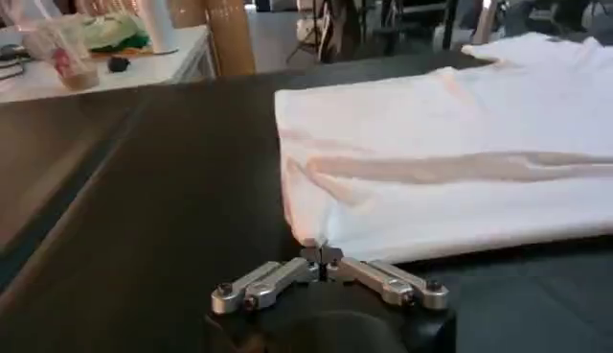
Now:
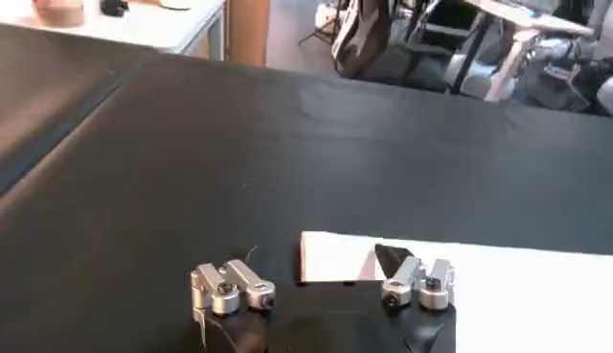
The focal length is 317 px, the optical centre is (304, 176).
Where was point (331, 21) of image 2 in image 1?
[312, 31]
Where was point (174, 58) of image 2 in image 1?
[172, 87]
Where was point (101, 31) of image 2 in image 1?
[111, 84]
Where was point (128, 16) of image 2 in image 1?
[130, 68]
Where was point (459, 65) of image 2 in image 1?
[442, 36]
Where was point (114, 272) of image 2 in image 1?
[160, 221]
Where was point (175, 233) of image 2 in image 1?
[196, 192]
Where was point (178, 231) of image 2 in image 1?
[198, 190]
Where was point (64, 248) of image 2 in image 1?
[124, 215]
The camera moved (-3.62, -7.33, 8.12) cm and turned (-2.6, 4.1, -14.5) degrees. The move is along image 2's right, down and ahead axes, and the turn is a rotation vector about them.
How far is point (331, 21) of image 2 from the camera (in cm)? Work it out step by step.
Same point in image 1: (312, 31)
Lens distortion: small
Without the rotation = (312, 31) rotated by (2.6, -4.1, 14.5) degrees = (328, 18)
Shift in x = 328 - 331 = -3 px, too small to triangulate
Estimated depth ≈ 356.1 cm
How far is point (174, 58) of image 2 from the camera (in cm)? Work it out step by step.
Same point in image 1: (172, 87)
Lens distortion: small
Without the rotation = (172, 87) rotated by (2.6, -4.1, 14.5) degrees = (172, 34)
Shift in y = 34 - 58 = -24 px
Pixels from centre = 34 - 176 = -142 px
Depth = (focal length * move down - pixels from centre * move ahead) / shift = (317 * (-7.33) - (-142) * 8.12) / (-24) = (-2323.61 - (-1153.04)) / (-24) = -1170.57 / (-24) = 48.8 cm
